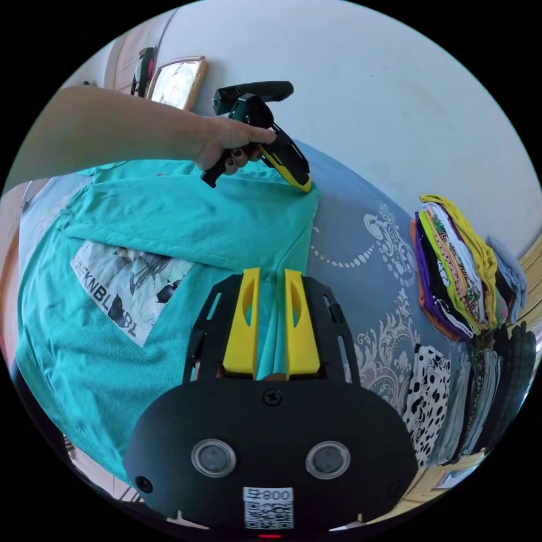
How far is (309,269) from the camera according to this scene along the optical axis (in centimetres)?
30.3

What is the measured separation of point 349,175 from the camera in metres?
0.585

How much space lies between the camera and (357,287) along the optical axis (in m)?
0.318

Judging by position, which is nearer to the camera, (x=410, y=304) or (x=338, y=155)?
(x=410, y=304)

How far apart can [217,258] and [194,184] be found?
0.227 metres

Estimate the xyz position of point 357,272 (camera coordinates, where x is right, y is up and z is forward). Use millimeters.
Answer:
(192, 7, 336)

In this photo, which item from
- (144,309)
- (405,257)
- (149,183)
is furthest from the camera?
(405,257)

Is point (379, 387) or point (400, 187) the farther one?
point (400, 187)

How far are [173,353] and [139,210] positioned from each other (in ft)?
1.025

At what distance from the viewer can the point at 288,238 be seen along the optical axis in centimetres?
32.2

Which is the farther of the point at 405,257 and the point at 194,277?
the point at 405,257

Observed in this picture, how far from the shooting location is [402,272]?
1.308 ft

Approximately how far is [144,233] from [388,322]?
0.553 metres

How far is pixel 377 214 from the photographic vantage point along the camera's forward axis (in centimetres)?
50.7

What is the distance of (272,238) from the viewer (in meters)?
0.313

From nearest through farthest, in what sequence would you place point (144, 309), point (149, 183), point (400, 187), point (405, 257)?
point (144, 309)
point (149, 183)
point (405, 257)
point (400, 187)

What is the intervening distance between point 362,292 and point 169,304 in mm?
365

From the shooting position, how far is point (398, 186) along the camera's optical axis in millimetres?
592

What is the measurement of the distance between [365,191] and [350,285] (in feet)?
1.701

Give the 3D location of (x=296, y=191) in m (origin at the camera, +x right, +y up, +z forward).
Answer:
(0.061, 0.226, 0.391)

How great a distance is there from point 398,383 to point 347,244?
1.176 feet

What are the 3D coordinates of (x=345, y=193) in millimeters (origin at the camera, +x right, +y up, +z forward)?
(258, 296, 492)

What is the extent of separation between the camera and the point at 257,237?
0.304 m
